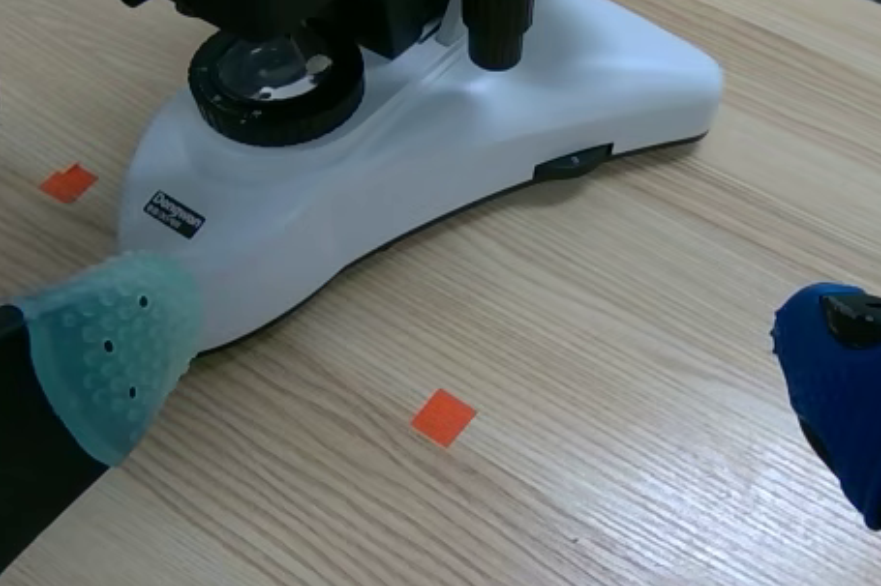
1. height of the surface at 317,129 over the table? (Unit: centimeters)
7.8 cm
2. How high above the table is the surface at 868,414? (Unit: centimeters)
20.1 cm
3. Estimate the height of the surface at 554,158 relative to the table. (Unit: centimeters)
2.4 cm
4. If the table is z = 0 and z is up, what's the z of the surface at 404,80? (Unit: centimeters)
7.3 cm
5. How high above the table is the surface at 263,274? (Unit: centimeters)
4.3 cm
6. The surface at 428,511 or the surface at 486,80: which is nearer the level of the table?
the surface at 428,511
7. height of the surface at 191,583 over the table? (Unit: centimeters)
0.0 cm
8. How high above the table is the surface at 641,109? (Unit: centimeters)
3.7 cm
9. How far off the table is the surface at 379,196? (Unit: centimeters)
4.7 cm
